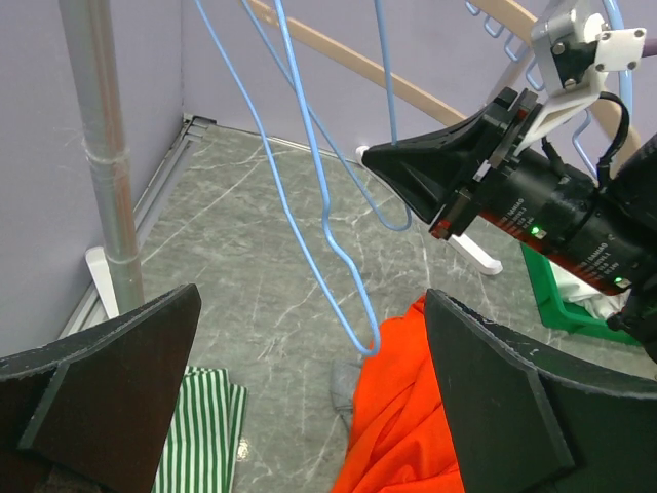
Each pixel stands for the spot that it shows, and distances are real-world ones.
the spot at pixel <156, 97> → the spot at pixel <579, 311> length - 846 mm
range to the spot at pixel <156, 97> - 656 mm
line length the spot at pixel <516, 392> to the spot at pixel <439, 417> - 458 mm
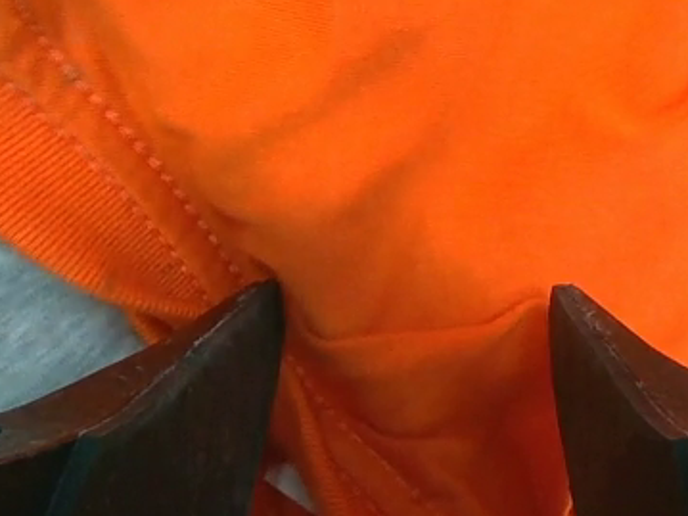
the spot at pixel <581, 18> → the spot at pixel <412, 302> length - 62 mm
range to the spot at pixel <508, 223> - 137 mm
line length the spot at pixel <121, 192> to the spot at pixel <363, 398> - 56 mm
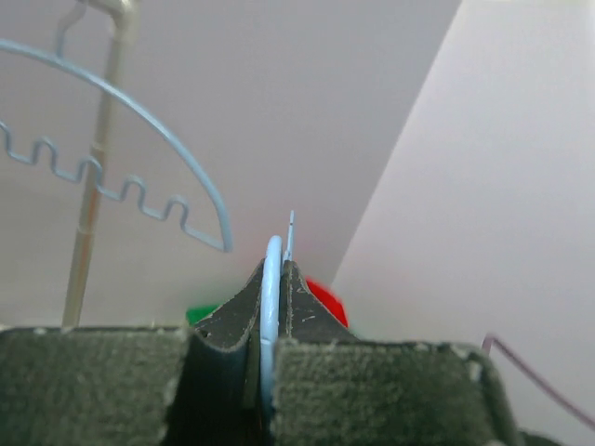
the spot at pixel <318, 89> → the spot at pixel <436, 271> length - 486 mm
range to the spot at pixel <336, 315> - 777 mm
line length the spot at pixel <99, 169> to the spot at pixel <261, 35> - 359 mm
